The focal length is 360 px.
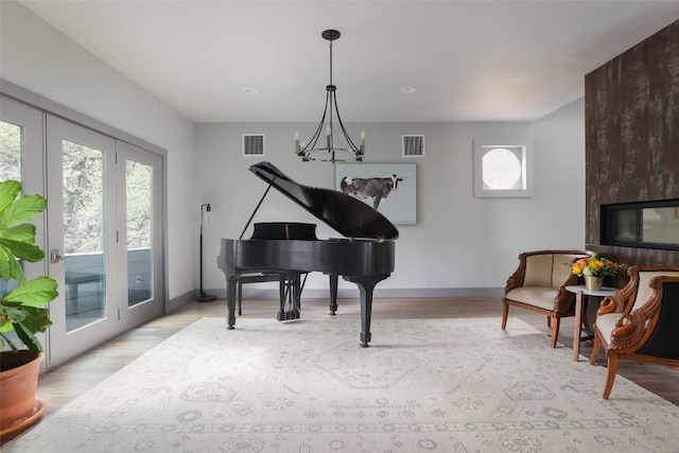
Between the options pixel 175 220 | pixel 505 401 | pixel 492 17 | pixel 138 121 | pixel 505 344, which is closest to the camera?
pixel 505 401

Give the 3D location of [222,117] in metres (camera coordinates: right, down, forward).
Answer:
(-1.65, -1.54, 5.01)

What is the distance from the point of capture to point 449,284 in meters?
5.30

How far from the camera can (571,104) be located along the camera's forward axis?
4902mm

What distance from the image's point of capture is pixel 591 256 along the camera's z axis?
3.10 m

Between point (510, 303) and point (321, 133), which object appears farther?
point (321, 133)

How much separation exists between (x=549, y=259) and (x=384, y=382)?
7.71 ft

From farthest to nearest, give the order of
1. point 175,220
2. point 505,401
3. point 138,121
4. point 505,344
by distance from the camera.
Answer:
point 175,220, point 138,121, point 505,344, point 505,401

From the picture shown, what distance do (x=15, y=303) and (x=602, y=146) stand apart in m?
4.54

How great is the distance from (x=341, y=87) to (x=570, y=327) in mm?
3521

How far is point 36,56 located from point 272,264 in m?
2.31

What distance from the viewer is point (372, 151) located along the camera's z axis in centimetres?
528

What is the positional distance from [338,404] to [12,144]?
274 cm

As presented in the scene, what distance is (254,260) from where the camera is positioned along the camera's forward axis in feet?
10.9

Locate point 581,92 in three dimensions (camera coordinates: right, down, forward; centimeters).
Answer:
(281, -155, 411)

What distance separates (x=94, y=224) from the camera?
324 centimetres

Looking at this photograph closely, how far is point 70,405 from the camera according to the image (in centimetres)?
211

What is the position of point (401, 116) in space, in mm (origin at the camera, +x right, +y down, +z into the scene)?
(866, -1540, 4957)

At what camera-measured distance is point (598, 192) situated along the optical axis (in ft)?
11.2

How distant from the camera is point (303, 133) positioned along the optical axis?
5.25 m

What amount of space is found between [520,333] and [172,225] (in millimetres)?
4259

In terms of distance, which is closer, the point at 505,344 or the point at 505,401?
the point at 505,401

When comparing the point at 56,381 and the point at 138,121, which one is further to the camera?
the point at 138,121
